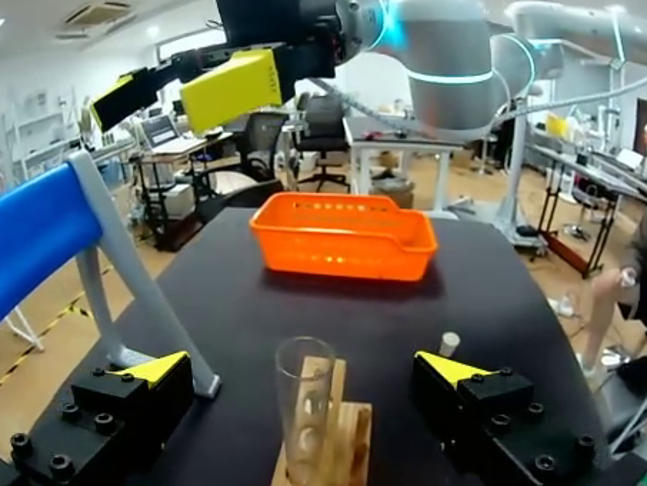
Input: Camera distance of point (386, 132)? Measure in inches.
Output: 70.2 in.
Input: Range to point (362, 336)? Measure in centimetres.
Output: 37.8 cm.
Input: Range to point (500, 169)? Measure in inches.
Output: 162.2 in.
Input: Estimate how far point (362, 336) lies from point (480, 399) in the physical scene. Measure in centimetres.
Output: 32.4 cm.
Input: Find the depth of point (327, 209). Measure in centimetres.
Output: 58.1 cm.
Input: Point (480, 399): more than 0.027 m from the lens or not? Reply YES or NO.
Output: YES.
